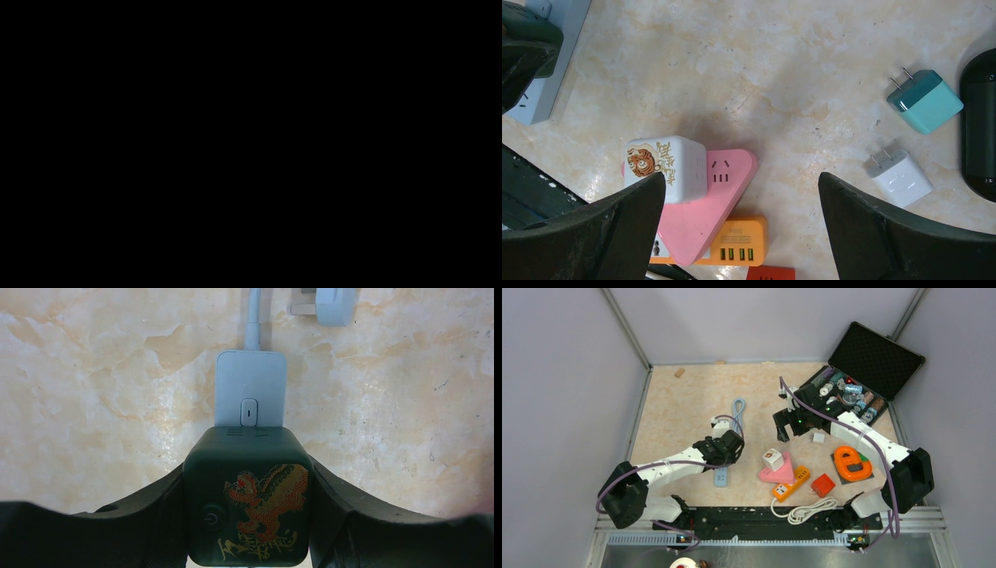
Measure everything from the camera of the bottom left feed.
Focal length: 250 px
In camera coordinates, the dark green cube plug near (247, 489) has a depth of 4 inches.
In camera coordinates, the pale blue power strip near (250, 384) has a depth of 6 inches.
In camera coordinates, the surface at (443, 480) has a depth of 7 inches.
